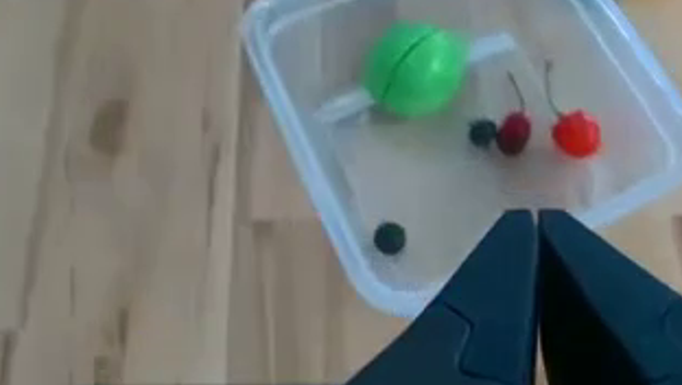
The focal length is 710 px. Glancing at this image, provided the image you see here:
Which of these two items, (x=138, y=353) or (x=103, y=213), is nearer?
(x=138, y=353)

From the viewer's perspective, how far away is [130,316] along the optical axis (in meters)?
0.355

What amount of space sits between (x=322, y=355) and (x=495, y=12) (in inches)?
8.52

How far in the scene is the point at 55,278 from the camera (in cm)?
36.5

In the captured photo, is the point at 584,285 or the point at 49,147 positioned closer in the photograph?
the point at 584,285

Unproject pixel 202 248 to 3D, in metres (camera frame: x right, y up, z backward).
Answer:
(-0.065, -0.026, -0.365)

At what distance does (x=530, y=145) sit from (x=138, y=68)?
21.8 centimetres

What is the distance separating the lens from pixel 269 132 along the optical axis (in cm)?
38.6

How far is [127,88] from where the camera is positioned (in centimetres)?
40.2

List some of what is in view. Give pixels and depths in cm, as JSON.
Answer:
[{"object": "green ball fruit", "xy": [416, 68], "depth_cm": 35.0}]

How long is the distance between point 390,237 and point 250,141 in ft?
0.308

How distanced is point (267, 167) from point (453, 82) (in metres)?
0.106

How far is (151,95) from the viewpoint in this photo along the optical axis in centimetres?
39.9

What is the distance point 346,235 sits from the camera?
1.190 feet

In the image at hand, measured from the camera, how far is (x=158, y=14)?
0.419 metres

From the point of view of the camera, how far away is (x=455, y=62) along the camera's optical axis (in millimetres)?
356

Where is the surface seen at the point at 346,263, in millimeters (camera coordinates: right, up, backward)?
(4, -34, -355)

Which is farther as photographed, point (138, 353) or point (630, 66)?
point (630, 66)
